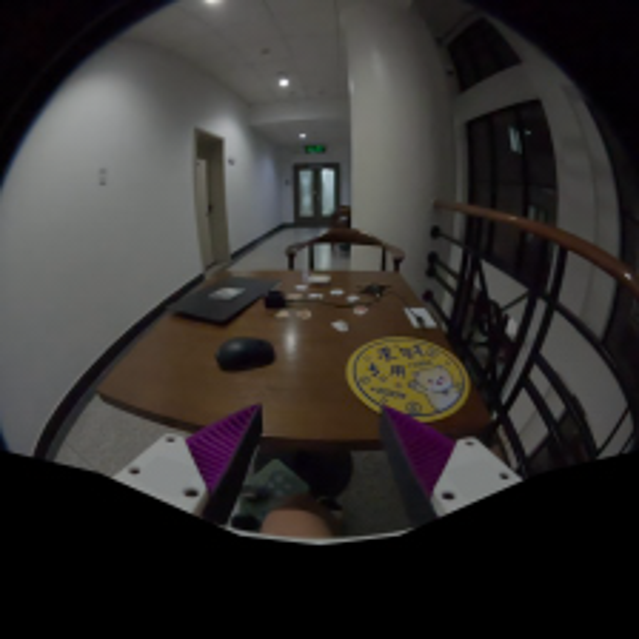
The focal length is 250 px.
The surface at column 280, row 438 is 0 mm above the table.
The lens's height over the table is 275 mm.
